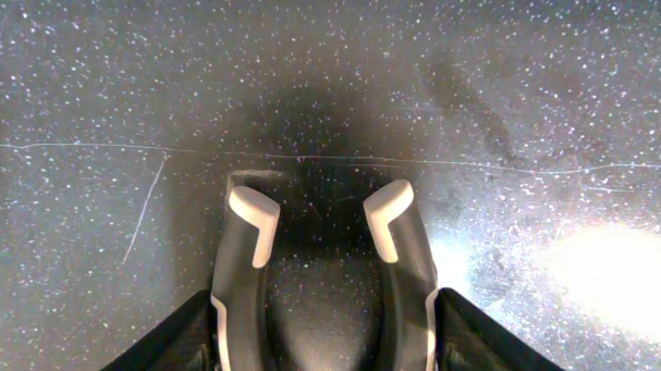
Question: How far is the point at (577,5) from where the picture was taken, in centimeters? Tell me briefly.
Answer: The point at (577,5) sits 9.5cm from the camera.

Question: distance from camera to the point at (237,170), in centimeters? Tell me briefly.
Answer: The point at (237,170) lies at roughly 9.2cm from the camera.

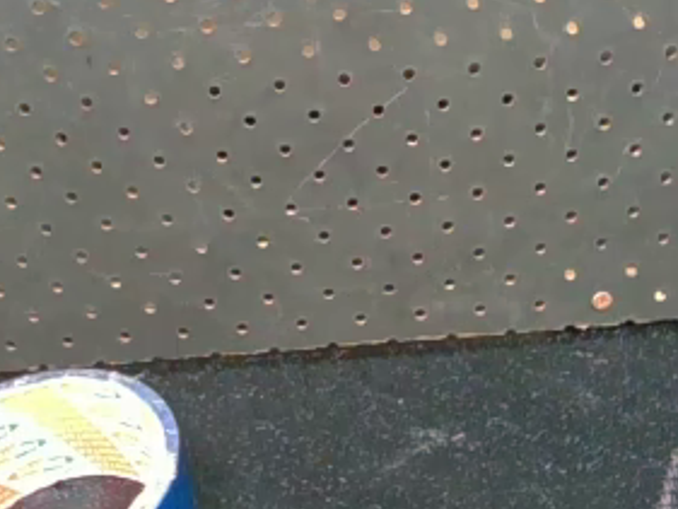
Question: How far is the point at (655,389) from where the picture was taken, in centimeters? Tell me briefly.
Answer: The point at (655,389) sits 32.3cm from the camera.

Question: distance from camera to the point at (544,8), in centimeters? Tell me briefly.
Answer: The point at (544,8) lies at roughly 30.2cm from the camera.

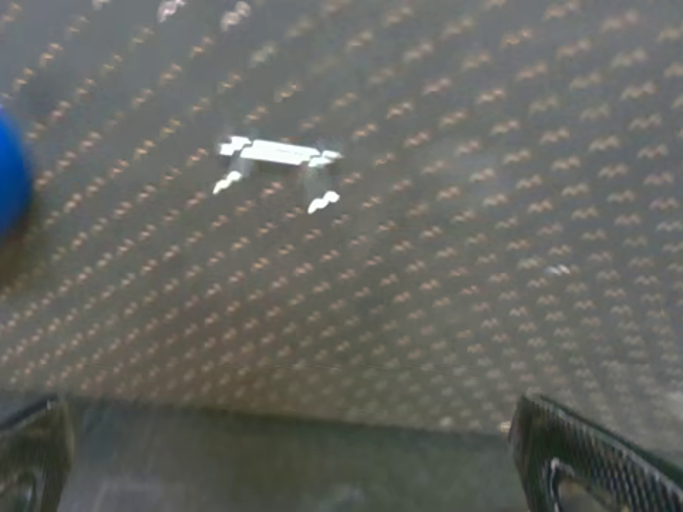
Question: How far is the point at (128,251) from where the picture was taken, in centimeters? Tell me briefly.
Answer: The point at (128,251) sits 25.4cm from the camera.

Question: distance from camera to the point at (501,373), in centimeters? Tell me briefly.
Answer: The point at (501,373) lies at roughly 34.3cm from the camera.

